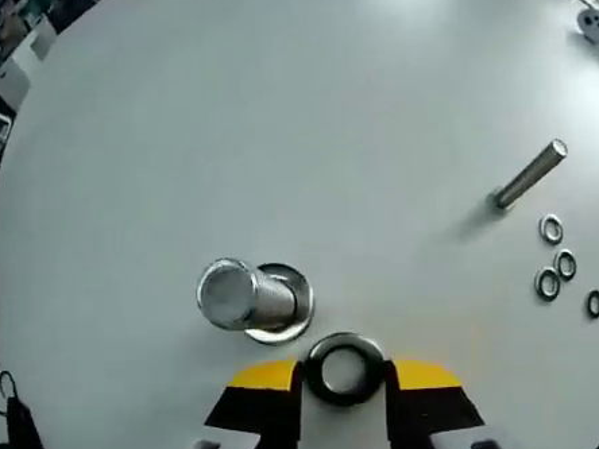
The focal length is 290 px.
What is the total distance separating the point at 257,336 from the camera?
0.398 feet

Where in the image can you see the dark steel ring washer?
(344, 368)

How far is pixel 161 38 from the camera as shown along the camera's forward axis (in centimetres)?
24.4

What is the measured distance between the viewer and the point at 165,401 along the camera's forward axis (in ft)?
0.41

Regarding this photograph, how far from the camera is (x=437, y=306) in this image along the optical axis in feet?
0.39

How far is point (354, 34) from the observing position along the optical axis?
19.4 centimetres

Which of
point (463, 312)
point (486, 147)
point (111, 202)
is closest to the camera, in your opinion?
point (463, 312)

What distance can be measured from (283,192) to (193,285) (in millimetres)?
69

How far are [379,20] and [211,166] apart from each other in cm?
19.2

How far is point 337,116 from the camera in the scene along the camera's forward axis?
16.4cm

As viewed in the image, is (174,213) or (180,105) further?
(180,105)

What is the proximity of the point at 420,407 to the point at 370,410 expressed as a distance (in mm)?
57

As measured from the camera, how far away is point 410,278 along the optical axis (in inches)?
4.98

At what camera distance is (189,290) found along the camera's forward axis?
0.14 metres

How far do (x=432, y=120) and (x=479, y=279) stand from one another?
0.326ft

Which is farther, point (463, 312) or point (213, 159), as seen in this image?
point (213, 159)

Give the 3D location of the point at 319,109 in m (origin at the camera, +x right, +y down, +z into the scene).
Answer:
(0.011, -0.071, 0.168)

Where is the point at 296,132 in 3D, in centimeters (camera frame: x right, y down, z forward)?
(-0.3, -5.4, 16.4)

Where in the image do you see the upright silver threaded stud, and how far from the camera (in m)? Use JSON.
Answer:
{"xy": [244, 295], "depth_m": 0.073}
